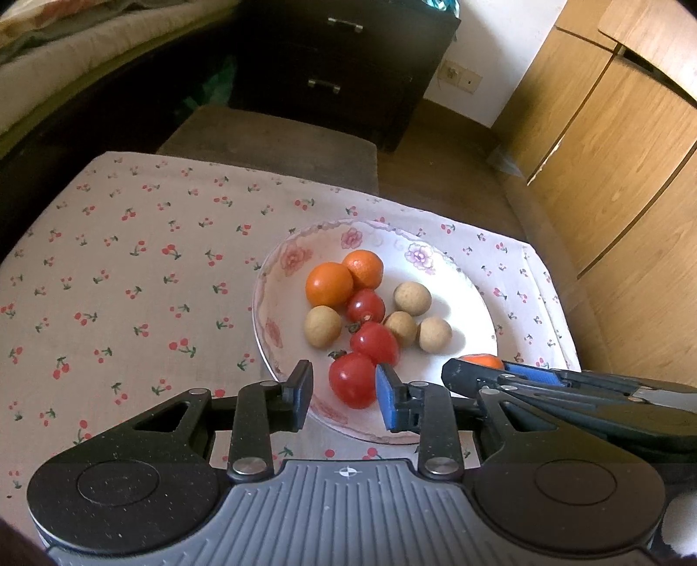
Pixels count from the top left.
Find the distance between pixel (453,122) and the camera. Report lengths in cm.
Around 120.2 cm
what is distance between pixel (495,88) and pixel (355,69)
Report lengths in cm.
Around 72.3 cm
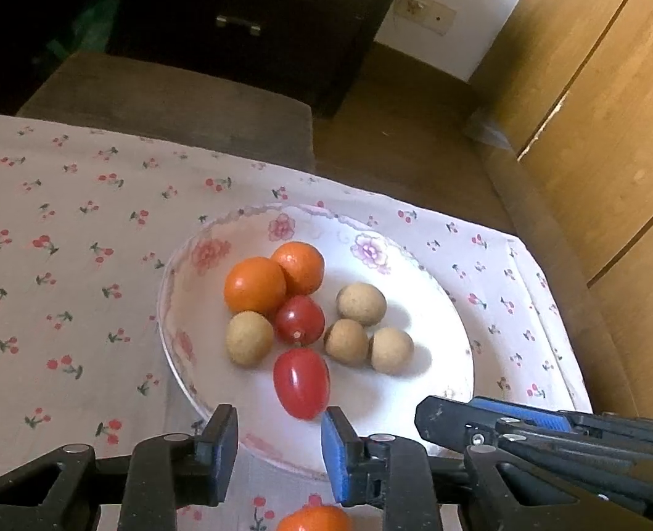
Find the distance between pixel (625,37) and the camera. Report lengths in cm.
Around 77.3 cm
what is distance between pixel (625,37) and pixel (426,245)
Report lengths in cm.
Around 85.8 cm
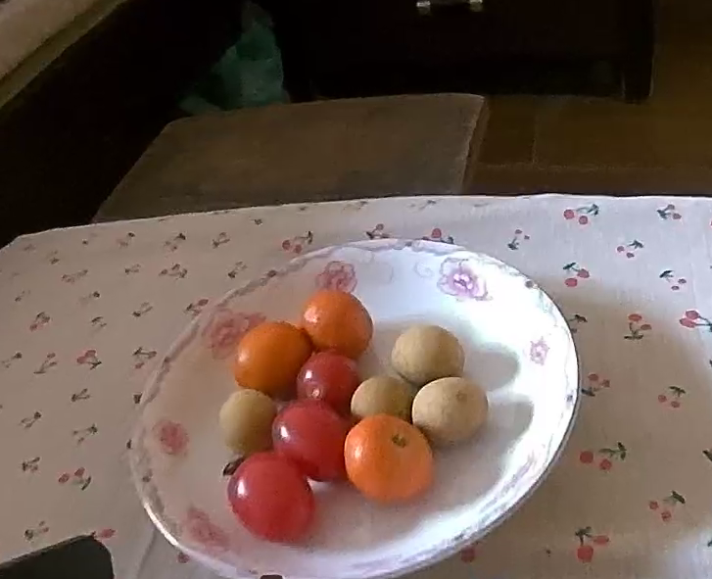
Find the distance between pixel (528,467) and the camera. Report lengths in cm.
Around 24.7 cm
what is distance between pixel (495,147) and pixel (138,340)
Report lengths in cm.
Around 69.2 cm
